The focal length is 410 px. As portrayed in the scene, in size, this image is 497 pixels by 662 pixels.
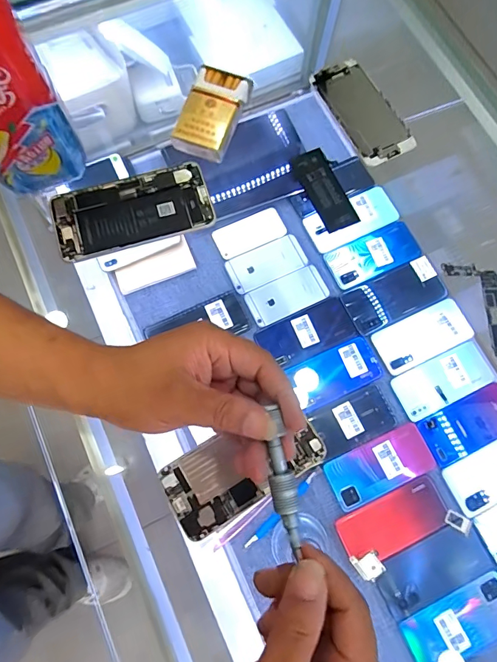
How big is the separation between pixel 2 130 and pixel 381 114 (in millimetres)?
373

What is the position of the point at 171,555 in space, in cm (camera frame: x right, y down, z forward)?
(-21.0, 61.4, 111.0)

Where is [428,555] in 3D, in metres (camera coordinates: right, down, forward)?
(0.257, 0.320, 0.578)

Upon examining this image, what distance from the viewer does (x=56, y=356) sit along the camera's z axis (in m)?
0.274

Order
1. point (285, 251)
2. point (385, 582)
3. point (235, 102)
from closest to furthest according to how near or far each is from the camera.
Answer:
point (235, 102) < point (385, 582) < point (285, 251)

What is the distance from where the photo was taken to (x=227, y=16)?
0.856 meters

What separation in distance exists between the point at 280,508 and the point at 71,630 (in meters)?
1.140

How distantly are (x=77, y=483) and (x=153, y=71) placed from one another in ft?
3.345

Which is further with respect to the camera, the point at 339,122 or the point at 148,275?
the point at 148,275

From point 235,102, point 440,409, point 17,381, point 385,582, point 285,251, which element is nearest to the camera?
point 17,381

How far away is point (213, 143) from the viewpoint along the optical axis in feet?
1.350

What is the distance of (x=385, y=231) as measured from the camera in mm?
707

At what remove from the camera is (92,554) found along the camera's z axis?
113.1 centimetres

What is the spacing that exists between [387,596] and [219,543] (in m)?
0.246

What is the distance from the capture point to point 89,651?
104.4 centimetres

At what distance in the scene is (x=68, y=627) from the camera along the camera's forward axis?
3.439 feet

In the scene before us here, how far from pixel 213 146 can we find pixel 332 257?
0.338 meters

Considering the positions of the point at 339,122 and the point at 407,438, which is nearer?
the point at 339,122

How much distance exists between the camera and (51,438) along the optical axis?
1101mm

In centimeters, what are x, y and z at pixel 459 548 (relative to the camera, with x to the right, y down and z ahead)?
(30.2, 31.1, 58.1)

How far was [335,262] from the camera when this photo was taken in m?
0.691

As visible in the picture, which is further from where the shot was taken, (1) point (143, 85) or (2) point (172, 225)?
(1) point (143, 85)

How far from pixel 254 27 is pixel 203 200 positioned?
632mm
